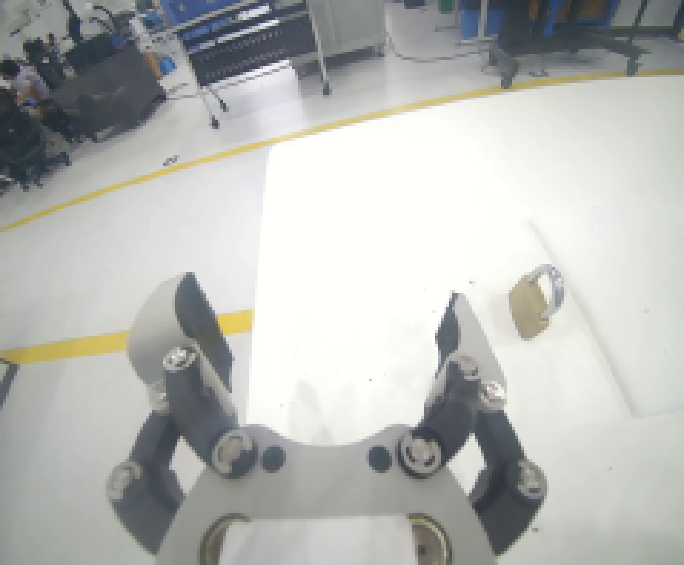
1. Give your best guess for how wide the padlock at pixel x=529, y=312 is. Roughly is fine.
Around 49 millimeters, I'd say.
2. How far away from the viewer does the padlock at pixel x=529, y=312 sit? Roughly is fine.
Around 206 millimeters.
